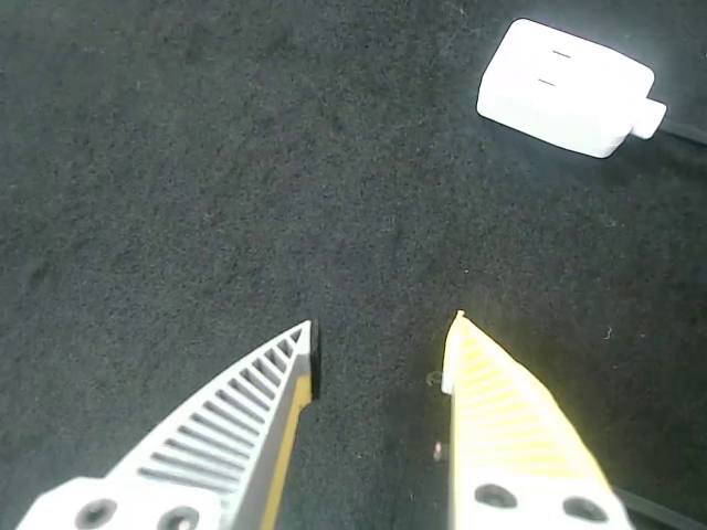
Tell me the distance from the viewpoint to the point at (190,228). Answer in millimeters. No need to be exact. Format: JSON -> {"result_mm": 187}
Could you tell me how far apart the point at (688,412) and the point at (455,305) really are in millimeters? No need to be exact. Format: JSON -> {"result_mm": 74}
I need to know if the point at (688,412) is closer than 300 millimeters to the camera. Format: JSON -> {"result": true}
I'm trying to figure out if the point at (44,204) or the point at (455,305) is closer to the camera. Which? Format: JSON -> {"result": "point at (455,305)"}
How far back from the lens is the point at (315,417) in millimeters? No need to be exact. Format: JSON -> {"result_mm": 162}
